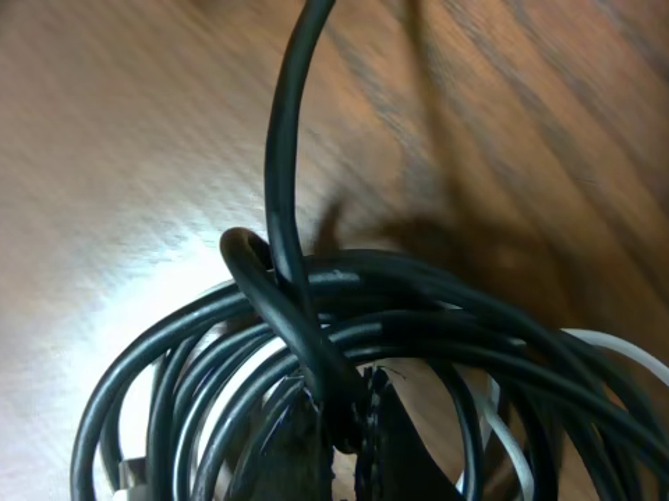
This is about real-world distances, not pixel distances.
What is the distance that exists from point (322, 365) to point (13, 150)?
4.52 inches

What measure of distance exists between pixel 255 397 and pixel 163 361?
0.074ft

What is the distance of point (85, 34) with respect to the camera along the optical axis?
120 millimetres

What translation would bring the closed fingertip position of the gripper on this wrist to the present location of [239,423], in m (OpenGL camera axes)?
(-0.022, -0.006, -0.010)

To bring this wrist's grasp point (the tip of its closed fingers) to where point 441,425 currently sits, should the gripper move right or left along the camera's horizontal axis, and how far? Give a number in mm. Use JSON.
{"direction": "right", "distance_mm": 28}

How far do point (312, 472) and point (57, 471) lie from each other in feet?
0.394

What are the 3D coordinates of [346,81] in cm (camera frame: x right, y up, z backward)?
(0.3, 4.1, -11.0)

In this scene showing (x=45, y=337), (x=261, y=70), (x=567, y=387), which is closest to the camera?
(x=567, y=387)

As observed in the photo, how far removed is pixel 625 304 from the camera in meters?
0.106

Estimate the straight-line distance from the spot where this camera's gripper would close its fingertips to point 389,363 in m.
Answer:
0.025

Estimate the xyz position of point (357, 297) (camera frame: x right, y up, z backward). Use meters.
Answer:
(0.005, -0.010, -0.093)

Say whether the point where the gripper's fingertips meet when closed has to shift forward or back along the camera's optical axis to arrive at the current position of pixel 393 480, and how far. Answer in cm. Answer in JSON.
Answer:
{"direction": "back", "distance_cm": 3.5}

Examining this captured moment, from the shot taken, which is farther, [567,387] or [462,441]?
[462,441]

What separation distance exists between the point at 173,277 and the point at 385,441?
0.080 metres

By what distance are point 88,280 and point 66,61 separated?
61mm

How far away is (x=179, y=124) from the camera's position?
0.119m

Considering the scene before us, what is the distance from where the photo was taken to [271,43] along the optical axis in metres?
0.112

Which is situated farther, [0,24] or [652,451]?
[0,24]

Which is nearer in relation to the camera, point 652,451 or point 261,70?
point 652,451

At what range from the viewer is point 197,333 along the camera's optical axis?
0.095 meters

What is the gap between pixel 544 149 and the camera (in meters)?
0.105

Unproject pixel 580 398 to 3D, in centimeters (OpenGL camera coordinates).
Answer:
(4.8, -2.9, -8.7)

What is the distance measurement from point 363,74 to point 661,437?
0.342 feet

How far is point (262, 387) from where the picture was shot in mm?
102

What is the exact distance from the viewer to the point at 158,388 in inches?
4.09

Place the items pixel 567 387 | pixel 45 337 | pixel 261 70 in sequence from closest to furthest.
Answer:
pixel 567 387 < pixel 261 70 < pixel 45 337

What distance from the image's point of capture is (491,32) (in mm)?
103
